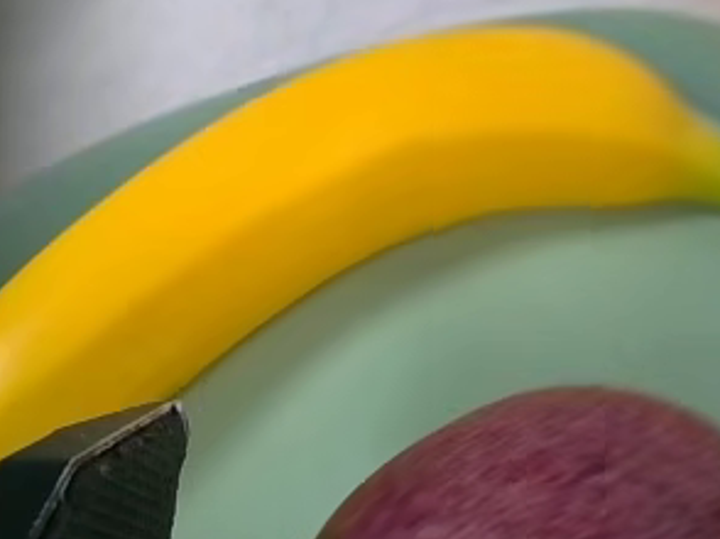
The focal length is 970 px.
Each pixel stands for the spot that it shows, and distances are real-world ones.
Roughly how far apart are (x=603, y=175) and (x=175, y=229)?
79 mm

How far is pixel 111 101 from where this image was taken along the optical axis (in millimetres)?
262

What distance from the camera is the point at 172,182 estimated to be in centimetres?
17.8

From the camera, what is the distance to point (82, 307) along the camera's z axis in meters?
0.167

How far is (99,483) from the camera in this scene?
7.7 cm

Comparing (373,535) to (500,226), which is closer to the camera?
(373,535)

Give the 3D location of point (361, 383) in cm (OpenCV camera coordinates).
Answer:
(0.0, 2.1, 17.5)

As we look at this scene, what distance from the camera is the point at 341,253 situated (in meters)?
0.183

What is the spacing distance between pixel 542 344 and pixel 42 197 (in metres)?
0.127

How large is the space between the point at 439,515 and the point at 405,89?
107mm

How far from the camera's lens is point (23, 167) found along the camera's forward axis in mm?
251

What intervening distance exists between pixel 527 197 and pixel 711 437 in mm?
91

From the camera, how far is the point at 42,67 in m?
0.281

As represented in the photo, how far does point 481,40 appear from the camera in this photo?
0.188m

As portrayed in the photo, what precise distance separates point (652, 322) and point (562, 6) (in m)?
0.105

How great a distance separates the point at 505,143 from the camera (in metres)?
0.180

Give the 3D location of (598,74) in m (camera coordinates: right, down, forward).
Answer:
(0.044, -0.036, 0.182)

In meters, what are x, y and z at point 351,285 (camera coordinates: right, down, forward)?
(-0.002, 0.003, 0.188)
